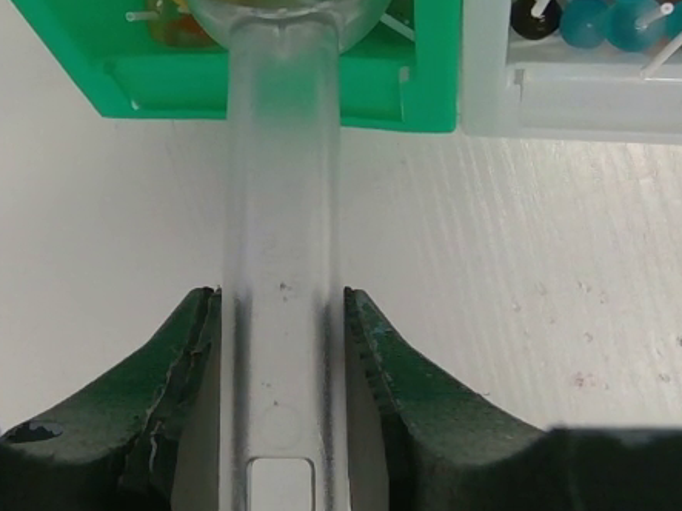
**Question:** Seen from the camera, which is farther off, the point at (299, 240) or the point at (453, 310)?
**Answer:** Comparing the point at (453, 310) and the point at (299, 240), the more distant object is the point at (453, 310).

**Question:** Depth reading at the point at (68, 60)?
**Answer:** The estimated depth of the point at (68, 60) from the camera is 20.6 cm.

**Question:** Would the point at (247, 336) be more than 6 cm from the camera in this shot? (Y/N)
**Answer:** Y

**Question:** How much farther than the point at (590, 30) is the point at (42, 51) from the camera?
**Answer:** The difference in camera distance, the point at (42, 51) minus the point at (590, 30), is 7.5 cm.

